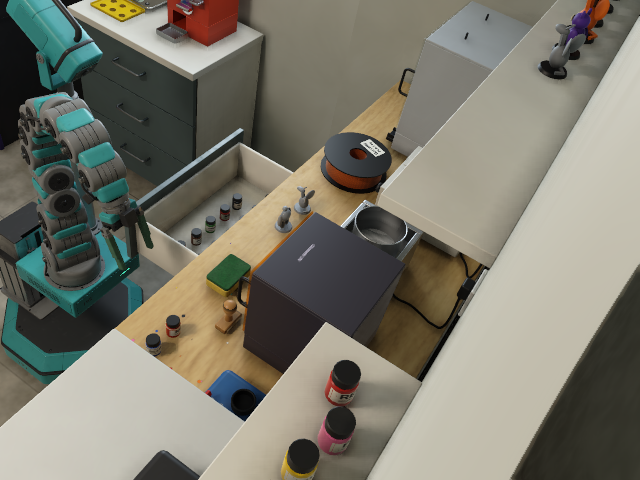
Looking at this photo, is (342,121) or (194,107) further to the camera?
(342,121)

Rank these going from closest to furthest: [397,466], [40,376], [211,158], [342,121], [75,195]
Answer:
1. [397,466]
2. [75,195]
3. [211,158]
4. [40,376]
5. [342,121]

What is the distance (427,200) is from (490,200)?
0.286 feet

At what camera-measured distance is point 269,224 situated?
1552mm

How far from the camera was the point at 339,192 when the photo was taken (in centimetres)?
168.2

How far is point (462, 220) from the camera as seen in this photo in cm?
72.5

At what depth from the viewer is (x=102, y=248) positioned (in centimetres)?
196.0

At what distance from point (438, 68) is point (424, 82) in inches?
2.42

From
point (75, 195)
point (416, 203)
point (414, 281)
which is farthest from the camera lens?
point (75, 195)

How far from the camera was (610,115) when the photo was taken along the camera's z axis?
0.08 meters

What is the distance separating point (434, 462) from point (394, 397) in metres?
0.62

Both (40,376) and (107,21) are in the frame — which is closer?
(40,376)

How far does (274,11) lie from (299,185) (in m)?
1.00

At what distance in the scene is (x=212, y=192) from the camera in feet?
6.09

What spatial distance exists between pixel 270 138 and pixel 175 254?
129.0 centimetres

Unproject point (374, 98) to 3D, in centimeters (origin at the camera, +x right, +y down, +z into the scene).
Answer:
(21.2, -55.1, 230.4)

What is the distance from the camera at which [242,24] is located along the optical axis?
2420 mm

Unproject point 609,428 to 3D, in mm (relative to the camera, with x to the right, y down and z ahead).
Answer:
(199, 130, 408)

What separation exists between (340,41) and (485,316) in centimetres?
227.3

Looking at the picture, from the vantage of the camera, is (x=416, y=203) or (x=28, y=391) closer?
(x=416, y=203)

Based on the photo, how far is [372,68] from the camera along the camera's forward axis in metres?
2.23

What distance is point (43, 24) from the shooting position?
1.43 meters

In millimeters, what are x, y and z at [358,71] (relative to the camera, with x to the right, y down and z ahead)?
(148, -647, 2273)
